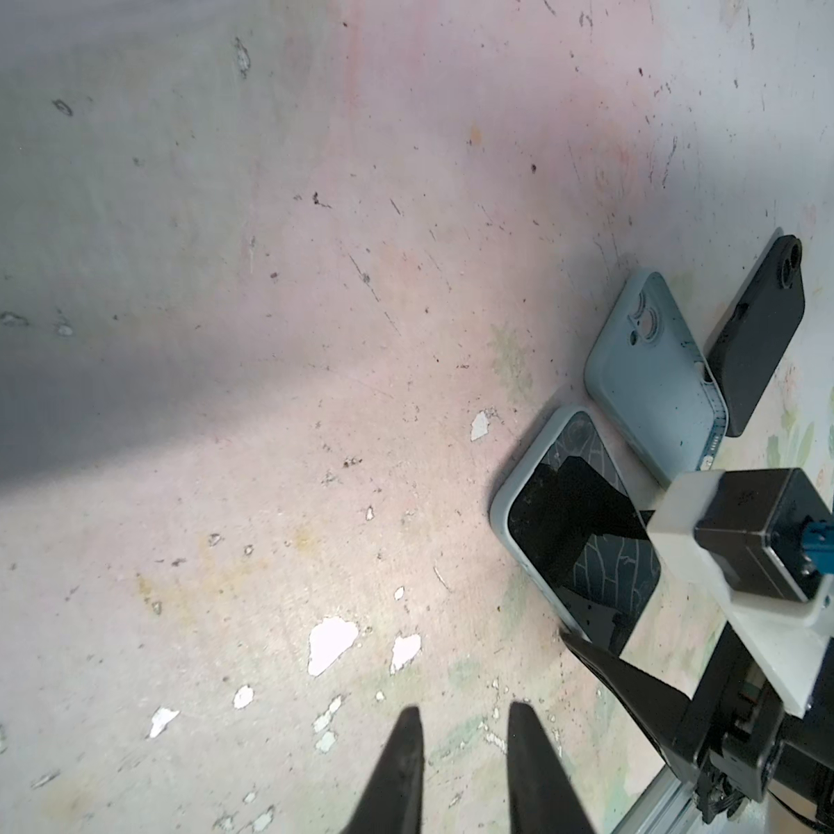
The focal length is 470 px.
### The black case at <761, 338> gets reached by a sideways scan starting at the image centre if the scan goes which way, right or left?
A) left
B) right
B

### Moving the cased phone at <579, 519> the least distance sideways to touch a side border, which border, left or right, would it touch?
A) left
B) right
B

